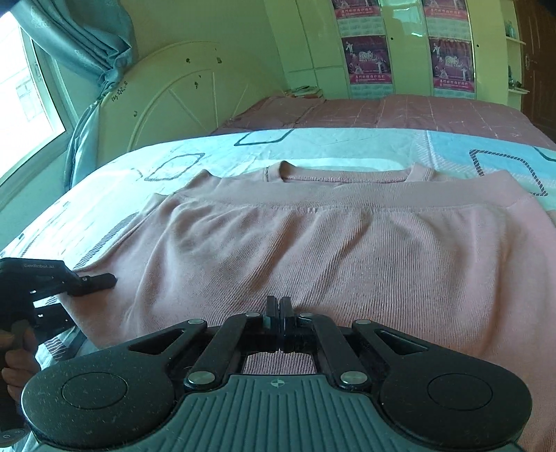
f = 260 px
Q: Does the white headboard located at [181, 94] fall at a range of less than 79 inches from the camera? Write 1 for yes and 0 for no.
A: 1
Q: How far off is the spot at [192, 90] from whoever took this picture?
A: ~48.2 inches
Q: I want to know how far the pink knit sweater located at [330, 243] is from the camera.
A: ~8.0 inches
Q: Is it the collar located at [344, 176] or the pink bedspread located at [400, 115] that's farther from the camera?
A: The pink bedspread
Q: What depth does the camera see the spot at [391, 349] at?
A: ~2.9 inches
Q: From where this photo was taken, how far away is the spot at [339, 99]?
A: ~65.4 inches
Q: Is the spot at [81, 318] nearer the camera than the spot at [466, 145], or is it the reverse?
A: The spot at [81, 318]
